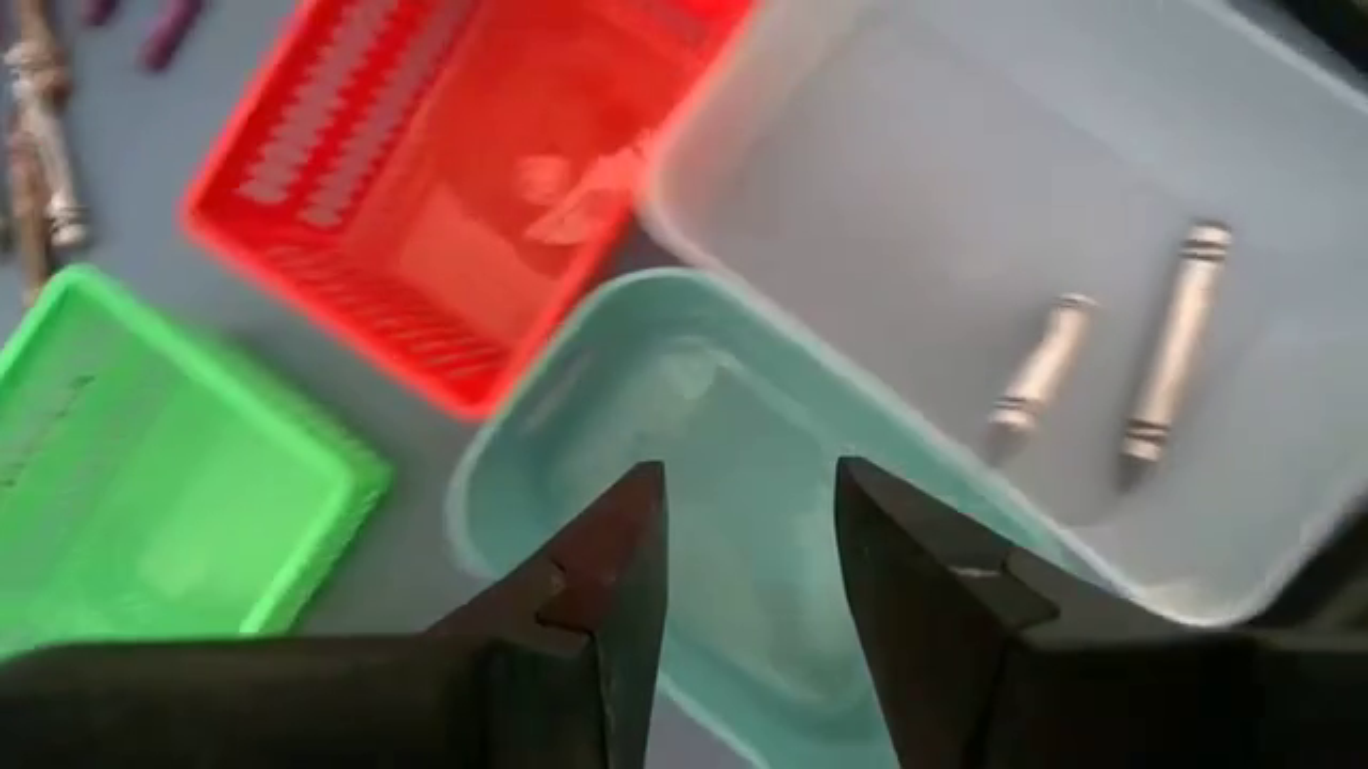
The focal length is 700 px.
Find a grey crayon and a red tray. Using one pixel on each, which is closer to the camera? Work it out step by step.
Grey crayon: pixel (1208, 242), depth: about 21.7 cm
Red tray: pixel (411, 193), depth: about 24.9 cm
Depths: 21.7 < 24.9
Closer: grey crayon
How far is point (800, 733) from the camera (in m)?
0.221
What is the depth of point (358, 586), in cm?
25.3
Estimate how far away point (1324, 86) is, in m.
0.166
